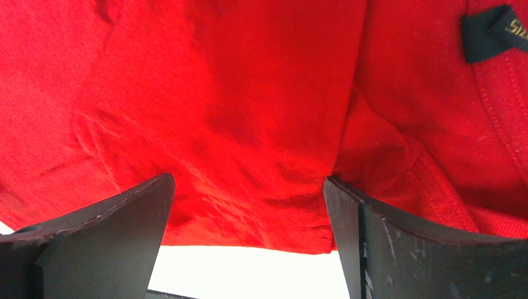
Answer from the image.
Operator: Is a small leftward camera yaw a good way to centre the black neck label located at (494, 29)?
Robot: No.
Operator: Suppose two copies of the black neck label located at (494, 29) slid sideways at the same speed in opposite directions. Which way, left or right, is the one that exits the photo last going?
Robot: Left.
